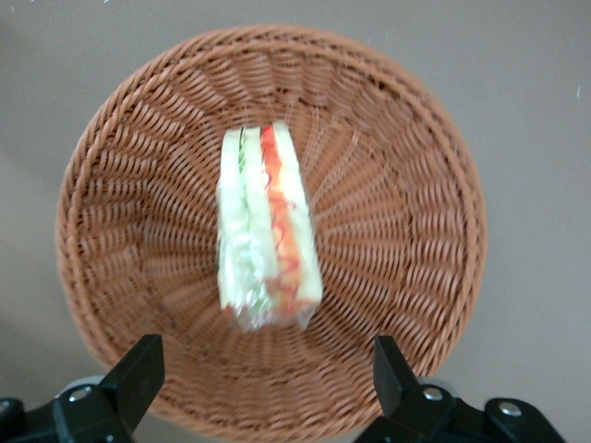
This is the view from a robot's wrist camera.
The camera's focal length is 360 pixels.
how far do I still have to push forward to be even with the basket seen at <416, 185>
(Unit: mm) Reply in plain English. 120 mm or so.
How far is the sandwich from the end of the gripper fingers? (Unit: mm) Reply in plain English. I estimate 57 mm.
